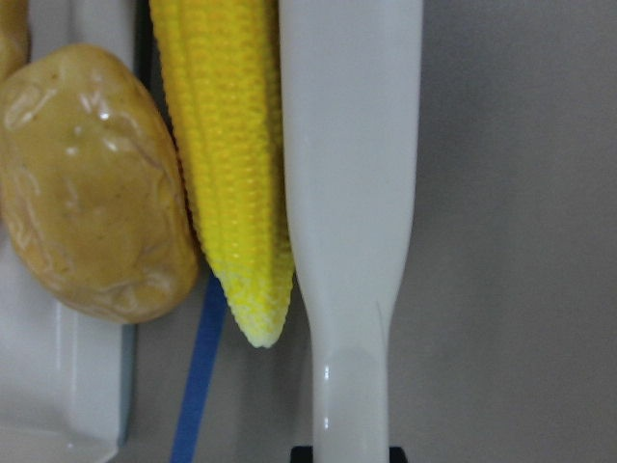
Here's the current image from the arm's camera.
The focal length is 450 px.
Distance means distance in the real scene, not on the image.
what is distance between point 116,395 and point 360,365 -> 12.2cm
Find the real distance, not the image one, between point 525,311 and point 21,445. -> 22.6cm
Quick one: how much further out is point 21,445 than point 209,30? -> 6.0cm
